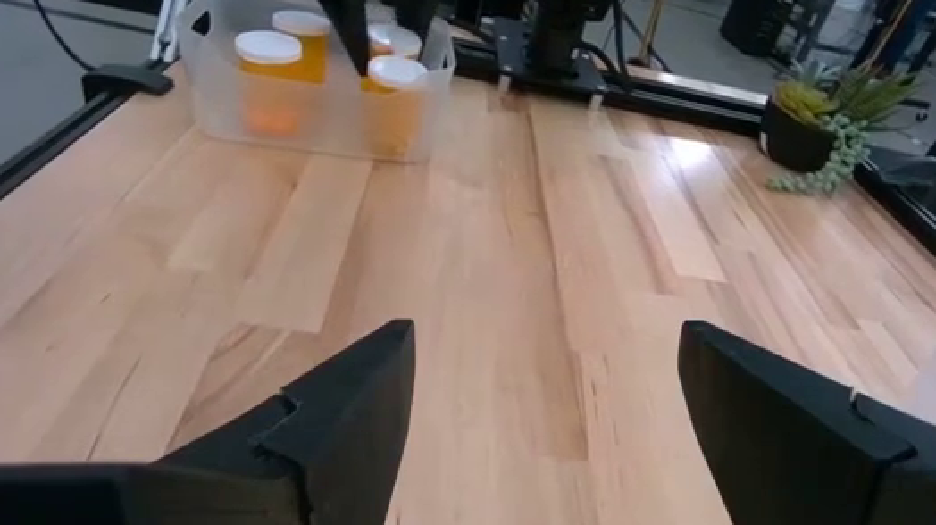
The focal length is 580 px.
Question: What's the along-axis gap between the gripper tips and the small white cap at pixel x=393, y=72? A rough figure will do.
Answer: 35 centimetres

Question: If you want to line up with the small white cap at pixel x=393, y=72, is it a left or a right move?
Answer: Left

